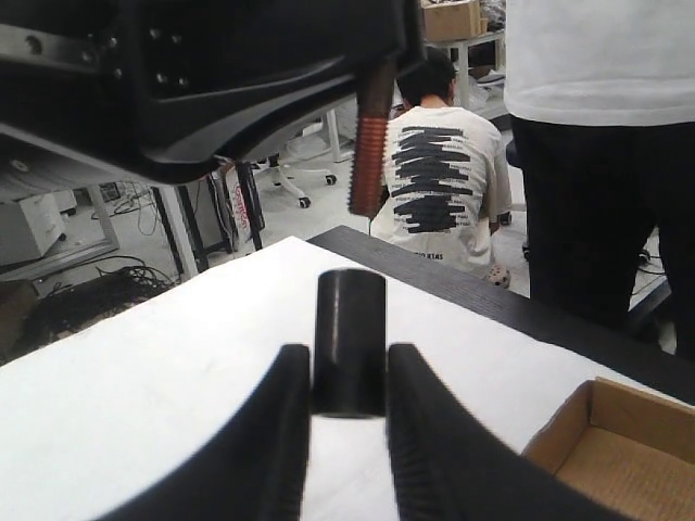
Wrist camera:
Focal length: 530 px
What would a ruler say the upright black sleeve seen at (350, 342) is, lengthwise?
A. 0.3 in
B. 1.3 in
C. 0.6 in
B.
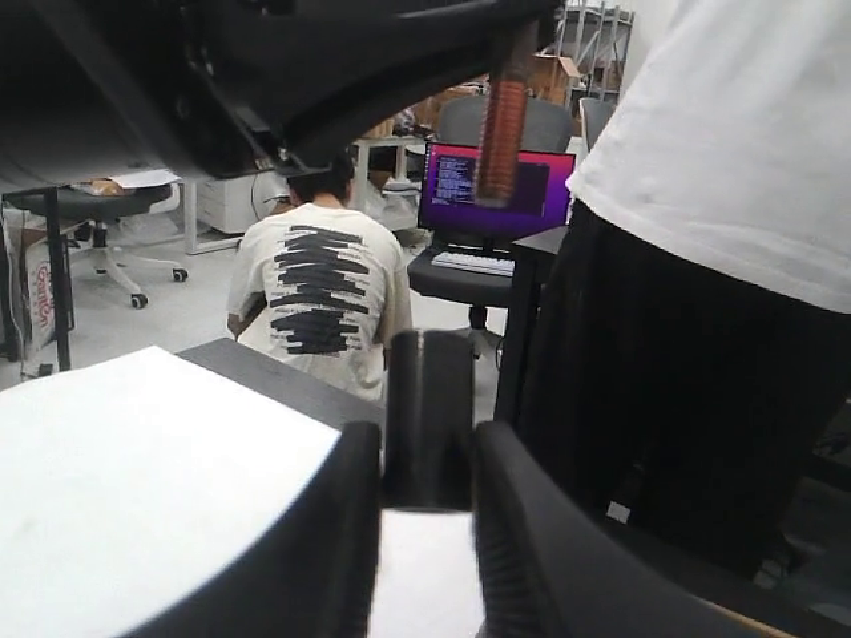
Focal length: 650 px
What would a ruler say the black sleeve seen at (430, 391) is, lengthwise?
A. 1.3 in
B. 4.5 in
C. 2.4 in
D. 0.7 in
A.
